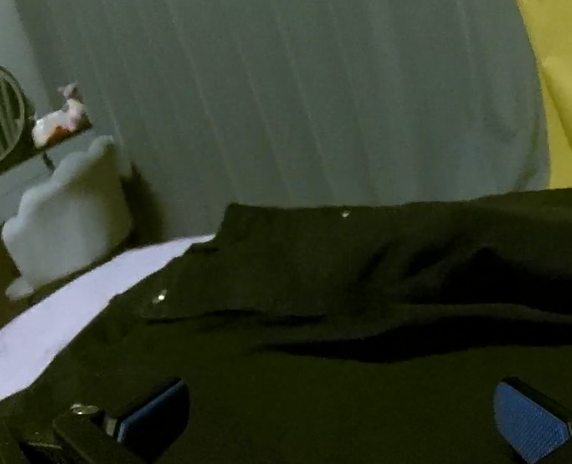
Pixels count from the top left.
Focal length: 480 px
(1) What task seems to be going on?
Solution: The gripper seems to be handling or folding a dark piece of clothing.
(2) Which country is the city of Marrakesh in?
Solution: Morocco
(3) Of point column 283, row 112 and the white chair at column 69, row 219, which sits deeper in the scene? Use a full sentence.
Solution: For point column 283, row 112 versus the white chair at column 69, row 219, the deeper object is the white chair at column 69, row 219.
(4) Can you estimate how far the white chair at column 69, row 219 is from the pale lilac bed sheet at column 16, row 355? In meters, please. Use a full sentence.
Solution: The distance from the pale lilac bed sheet at column 16, row 355 to the white chair at column 69, row 219 is 1.05 m.
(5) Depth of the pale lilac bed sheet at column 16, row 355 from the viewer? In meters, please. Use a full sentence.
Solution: The range from the camera to the pale lilac bed sheet at column 16, row 355 is 0.48 m.
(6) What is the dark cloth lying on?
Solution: It is lying on a pale lilac surface that looks like a bed.
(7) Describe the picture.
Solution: A dark garment is spread out in front of two blue-padded gripper fingers, with a pale chair, a grey curtain and something yellow behind it.
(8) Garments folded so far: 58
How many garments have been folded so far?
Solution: So far, 58 garments have been folded.
